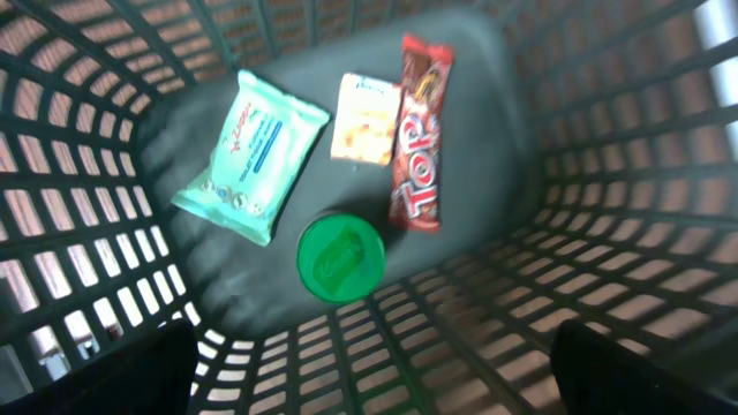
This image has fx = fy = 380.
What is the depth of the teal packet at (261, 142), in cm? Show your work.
Real size ≈ 12.6 cm
Edge pixels: (219, 223), (286, 95)
Apparent size = √((286 − 219)² + (223 − 95)²) = 144 px
Distance from the camera = focal length × real size / apparent size = 380 × 12.6 / 144 = 33.2 cm
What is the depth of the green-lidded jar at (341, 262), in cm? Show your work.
Real size ≈ 6.5 cm
Edge pixels: (341, 213), (341, 302)
Apparent size = 302 − 213 = 89 px
Distance from the camera = focal length × real size / apparent size = 380 × 6.5 / 89 = 27.8 cm
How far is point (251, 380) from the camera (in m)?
0.270
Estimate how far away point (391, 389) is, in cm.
21.3
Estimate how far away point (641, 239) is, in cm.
25.7
